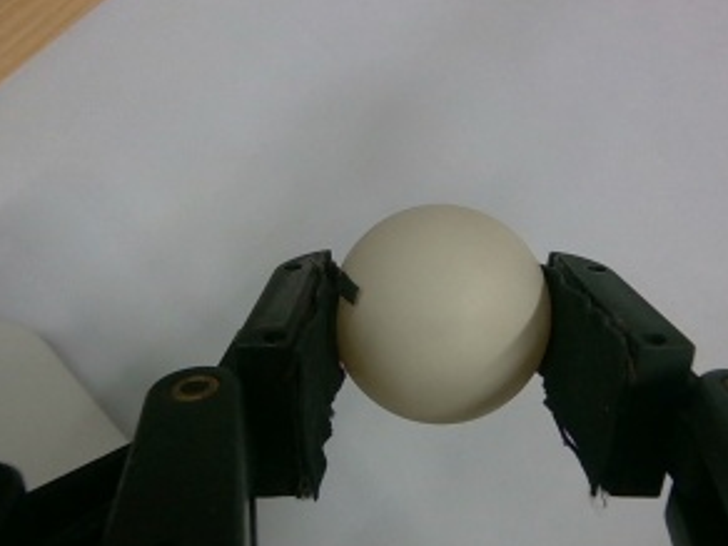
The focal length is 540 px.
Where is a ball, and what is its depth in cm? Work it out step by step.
Pixel: (445, 322)
Opposite edges: (443, 205), (443, 422)
Apparent size = 422 - 205 = 217 px
Physical size: about 4.0 cm
Distance from the camera = focal length * physical size / apparent size = 540 * 4.0 / 217 = 10.0 cm
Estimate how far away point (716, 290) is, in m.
0.225
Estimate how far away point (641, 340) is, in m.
0.072
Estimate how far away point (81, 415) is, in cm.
19.3
